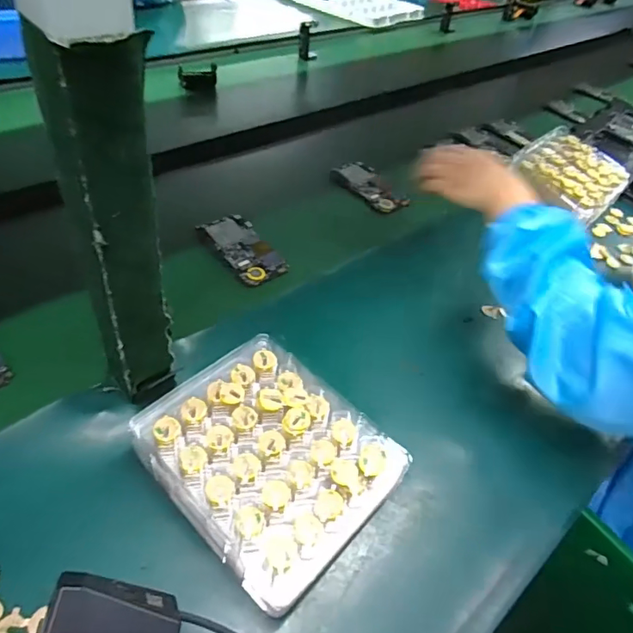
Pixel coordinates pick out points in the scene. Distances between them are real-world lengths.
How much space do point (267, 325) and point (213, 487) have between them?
20.6 centimetres

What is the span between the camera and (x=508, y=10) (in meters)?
1.367

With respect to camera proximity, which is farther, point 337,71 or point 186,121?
point 337,71

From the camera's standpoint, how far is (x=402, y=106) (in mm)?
939

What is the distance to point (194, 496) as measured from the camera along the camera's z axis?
35.2cm

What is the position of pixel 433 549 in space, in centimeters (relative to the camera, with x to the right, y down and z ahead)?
(9.5, 18.9, 40.0)

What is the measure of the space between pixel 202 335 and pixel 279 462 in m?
0.166

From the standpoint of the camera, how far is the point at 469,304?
602 millimetres

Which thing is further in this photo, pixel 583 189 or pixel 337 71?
pixel 337 71

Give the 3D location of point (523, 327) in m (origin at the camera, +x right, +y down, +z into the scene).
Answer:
(0.191, 0.010, 0.455)

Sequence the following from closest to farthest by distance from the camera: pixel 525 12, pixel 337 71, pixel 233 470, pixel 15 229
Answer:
1. pixel 233 470
2. pixel 15 229
3. pixel 337 71
4. pixel 525 12

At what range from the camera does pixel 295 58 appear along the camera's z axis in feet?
3.348

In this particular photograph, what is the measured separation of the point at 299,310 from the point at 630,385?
321mm

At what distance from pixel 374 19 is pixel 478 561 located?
1.203m

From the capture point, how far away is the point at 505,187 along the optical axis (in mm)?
566

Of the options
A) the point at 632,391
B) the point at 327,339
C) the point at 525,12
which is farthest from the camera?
the point at 525,12

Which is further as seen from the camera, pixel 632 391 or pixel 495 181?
pixel 495 181

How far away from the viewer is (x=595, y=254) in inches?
27.85

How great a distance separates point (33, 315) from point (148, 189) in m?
0.284

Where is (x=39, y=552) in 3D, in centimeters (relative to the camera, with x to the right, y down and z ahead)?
(-20.4, 17.4, 36.2)

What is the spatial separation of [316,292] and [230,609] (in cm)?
33.0

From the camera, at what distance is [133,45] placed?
0.242 m

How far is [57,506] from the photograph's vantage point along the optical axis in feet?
1.251
